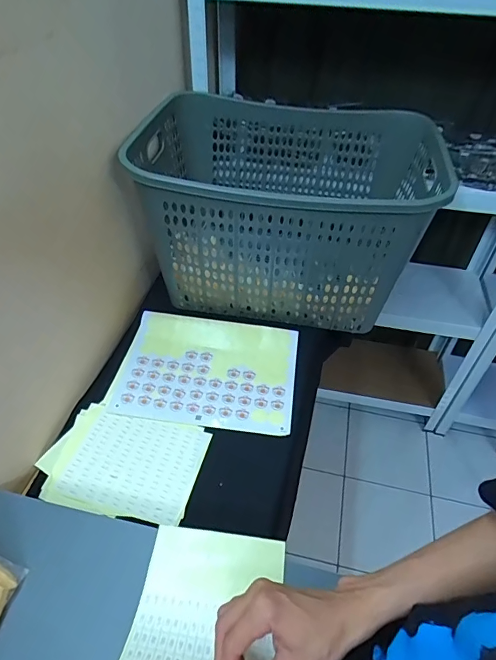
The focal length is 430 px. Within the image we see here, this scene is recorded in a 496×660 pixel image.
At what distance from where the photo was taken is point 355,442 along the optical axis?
1.76 m

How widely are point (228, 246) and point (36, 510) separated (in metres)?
0.51

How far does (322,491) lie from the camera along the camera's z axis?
1.52m

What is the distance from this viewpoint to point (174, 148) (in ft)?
3.24

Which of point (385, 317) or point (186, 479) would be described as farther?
point (385, 317)

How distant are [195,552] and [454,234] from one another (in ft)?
3.71

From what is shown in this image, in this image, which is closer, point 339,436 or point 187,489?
point 187,489

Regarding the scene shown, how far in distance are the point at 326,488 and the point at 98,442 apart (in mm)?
1037

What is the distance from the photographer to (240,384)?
2.673 ft

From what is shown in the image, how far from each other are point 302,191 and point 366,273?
0.40 m

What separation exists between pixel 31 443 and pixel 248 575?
470mm

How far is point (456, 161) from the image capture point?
1.08m

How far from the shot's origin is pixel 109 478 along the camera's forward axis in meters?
0.68

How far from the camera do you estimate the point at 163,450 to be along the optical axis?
0.72 metres

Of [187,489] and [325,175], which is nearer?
[187,489]

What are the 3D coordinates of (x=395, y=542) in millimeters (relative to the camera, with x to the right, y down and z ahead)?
(484, 698, 1415)

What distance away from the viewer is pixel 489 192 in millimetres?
1014

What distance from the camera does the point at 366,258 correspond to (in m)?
0.77

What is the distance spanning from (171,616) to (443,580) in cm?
29.9

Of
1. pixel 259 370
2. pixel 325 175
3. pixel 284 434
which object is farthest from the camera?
pixel 325 175

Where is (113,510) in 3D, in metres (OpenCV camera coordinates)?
(-0.200, 0.268, 0.642)

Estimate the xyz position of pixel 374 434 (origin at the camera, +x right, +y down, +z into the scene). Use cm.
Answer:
(51.3, 42.1, 174.2)

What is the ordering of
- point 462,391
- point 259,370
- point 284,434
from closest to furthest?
point 284,434 < point 259,370 < point 462,391
